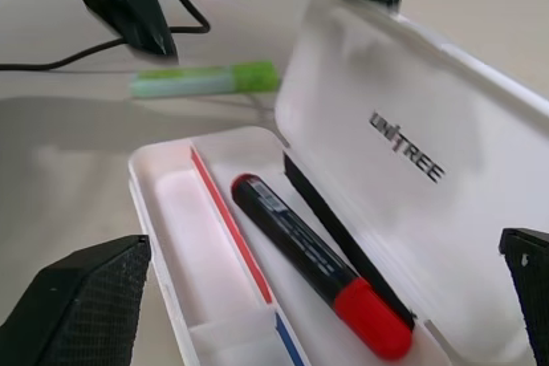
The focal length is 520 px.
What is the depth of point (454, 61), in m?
0.190
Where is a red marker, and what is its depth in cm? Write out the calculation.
Pixel: (320, 268)
Endpoints: (306, 280), (334, 254)
Size in the image = √((334 − 306)² + (280 − 254)²) = 38 px
Actual size ≈ 1.6 cm
Distance from the camera = focal length × actual size ÷ size in the image = 520 × 1.6 ÷ 38 = 21.9 cm
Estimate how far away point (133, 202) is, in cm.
27.4
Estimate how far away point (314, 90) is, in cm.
27.8
